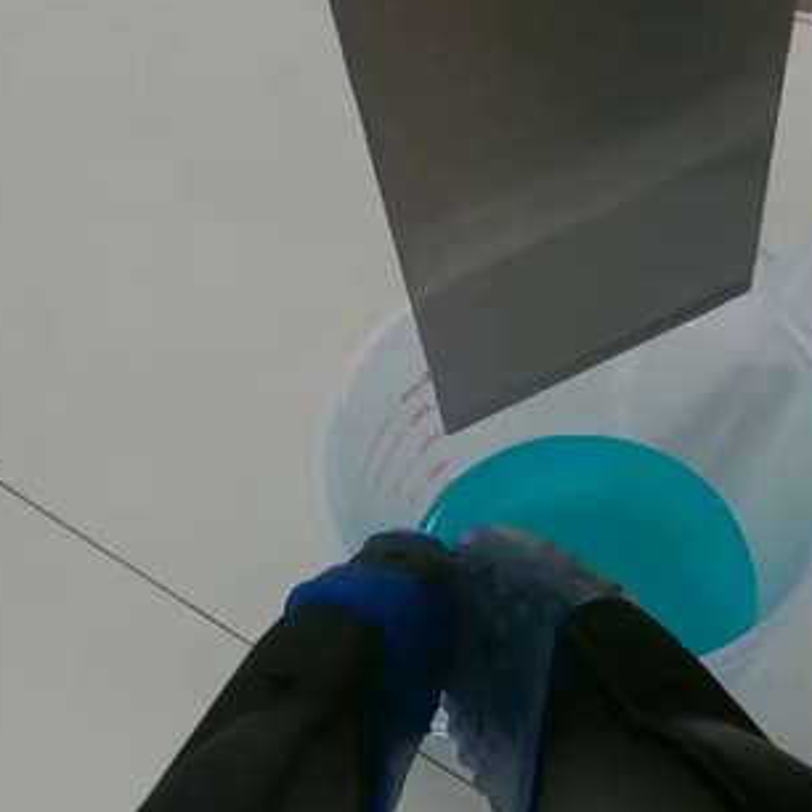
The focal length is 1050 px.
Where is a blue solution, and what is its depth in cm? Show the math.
Position in the image: (611, 500)
Edges: (477, 463), (754, 586)
Apparent span = √((754 - 477)² + (586 - 463)²) = 303 px
Real span ≈ 6.8 cm
Depth = focal length · real span / apparent span = 1050 · 6.8 / 303 = 23.6 cm
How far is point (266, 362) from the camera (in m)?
0.305
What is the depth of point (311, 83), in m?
0.348
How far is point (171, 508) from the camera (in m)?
0.293
